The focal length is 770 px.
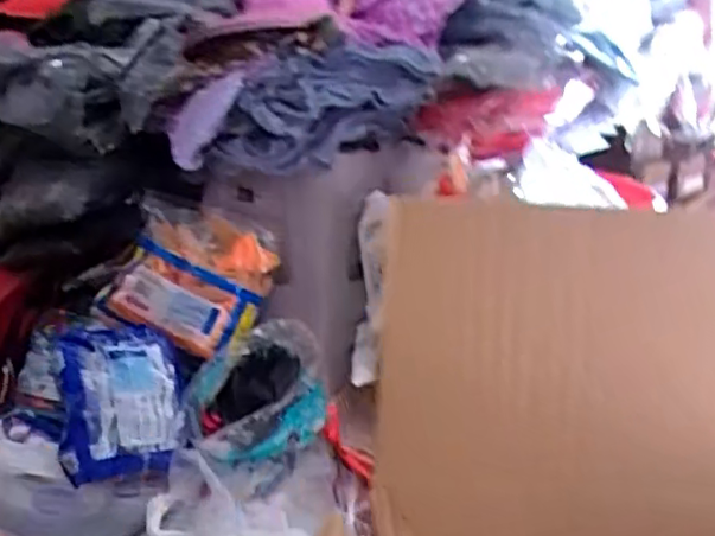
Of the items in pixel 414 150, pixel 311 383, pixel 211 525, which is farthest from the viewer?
pixel 414 150

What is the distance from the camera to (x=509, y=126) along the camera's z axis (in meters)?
1.282

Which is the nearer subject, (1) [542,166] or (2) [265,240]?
(1) [542,166]

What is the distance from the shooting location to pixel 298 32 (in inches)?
47.03

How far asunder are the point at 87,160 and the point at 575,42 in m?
0.948

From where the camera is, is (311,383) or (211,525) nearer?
(211,525)

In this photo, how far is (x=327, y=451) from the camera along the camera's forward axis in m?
1.271

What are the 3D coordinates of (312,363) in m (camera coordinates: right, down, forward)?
(-0.074, 0.156, 1.252)

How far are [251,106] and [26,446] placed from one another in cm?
60.4

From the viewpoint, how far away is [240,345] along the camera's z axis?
3.937ft

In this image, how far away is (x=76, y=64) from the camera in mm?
1358

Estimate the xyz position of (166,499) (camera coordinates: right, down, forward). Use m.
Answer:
(-0.276, 0.335, 1.111)

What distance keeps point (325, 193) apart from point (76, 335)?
448 mm

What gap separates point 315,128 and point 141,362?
443 mm

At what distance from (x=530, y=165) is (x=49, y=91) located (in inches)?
33.14

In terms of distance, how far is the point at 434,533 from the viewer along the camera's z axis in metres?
0.684

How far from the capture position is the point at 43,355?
133.1 cm

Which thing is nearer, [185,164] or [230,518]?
[230,518]

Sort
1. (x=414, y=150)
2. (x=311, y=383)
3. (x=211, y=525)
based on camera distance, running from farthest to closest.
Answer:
(x=414, y=150) → (x=311, y=383) → (x=211, y=525)

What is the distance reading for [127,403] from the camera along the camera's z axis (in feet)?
3.677

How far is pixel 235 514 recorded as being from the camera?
1085mm

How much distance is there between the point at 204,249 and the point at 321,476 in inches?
16.42

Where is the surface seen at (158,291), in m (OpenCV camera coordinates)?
(-0.313, 0.036, 1.211)
